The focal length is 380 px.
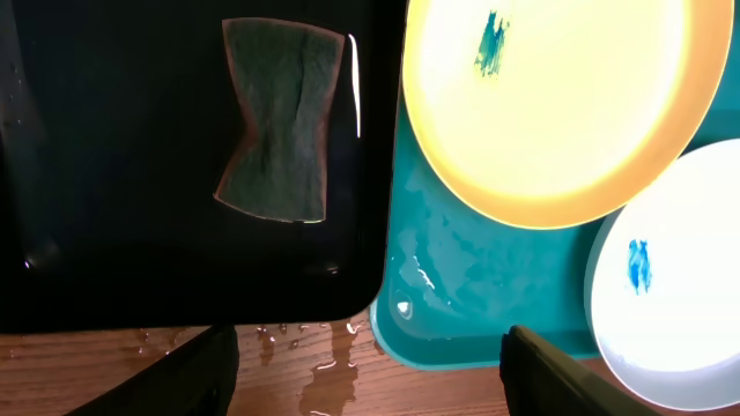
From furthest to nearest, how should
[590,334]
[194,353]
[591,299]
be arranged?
[590,334]
[591,299]
[194,353]

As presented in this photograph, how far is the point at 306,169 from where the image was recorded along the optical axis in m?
0.18

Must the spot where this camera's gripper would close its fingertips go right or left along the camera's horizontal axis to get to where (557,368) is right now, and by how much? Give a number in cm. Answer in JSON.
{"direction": "right", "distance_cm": 3.7}

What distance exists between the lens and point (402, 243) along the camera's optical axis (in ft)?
0.75

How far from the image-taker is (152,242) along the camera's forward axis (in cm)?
19.9

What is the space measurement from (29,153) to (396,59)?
17.8 centimetres

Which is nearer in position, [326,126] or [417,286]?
[326,126]

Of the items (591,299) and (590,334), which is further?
(590,334)

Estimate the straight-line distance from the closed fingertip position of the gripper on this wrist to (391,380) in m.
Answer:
0.18

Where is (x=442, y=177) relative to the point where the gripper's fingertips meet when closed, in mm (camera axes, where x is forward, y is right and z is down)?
(104, 38, -51)

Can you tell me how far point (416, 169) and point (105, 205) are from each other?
16.5 cm

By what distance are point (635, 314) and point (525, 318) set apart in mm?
78

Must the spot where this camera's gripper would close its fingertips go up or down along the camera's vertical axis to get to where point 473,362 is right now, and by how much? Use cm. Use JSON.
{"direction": "down", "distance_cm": 6.9}

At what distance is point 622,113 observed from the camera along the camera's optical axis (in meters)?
0.23

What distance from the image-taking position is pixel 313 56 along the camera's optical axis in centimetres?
16.4

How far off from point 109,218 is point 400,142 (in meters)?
0.16

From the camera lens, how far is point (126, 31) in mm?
170

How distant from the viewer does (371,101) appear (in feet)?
0.64

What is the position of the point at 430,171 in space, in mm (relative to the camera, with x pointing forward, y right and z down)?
(218, 34, -22)

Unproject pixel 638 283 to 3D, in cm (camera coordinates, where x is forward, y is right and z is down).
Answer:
(25.8, 18.5, 5.2)

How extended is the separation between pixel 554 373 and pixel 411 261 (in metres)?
0.16

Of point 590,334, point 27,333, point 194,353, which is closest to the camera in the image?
point 194,353

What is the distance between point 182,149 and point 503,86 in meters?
0.17

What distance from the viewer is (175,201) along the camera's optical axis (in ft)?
0.64

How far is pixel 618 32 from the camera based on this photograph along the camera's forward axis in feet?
0.69

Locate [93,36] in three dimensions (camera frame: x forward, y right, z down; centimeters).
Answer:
(16.8, -12.6, -7.8)
